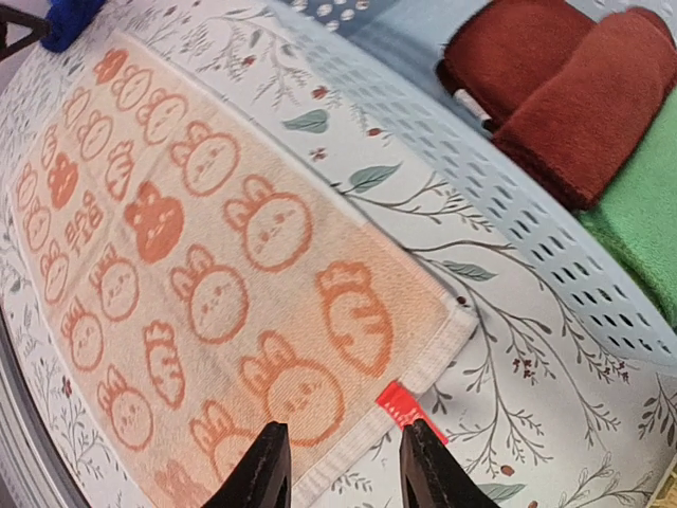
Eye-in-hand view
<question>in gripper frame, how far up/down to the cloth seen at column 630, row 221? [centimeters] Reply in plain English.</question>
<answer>You'd move 5.0 centimetres up.</answer>
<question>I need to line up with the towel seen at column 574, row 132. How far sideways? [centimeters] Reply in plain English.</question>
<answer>Looks like 10.0 centimetres right.</answer>
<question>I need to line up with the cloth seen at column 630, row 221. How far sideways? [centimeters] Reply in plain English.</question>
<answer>Looks like 11.8 centimetres right.</answer>
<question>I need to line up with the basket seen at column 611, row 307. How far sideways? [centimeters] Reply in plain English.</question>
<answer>Looks like 10.8 centimetres right.</answer>
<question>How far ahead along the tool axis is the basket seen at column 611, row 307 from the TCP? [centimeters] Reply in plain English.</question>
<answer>The basket seen at column 611, row 307: 3.2 centimetres.</answer>
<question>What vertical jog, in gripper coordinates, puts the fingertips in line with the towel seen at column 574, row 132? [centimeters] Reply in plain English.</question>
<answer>It's 7.9 centimetres up in the gripper's frame.</answer>
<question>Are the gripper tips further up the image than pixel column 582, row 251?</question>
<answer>No.</answer>
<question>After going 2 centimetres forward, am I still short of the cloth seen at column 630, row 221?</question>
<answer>yes</answer>
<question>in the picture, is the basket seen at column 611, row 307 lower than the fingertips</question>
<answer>No.</answer>
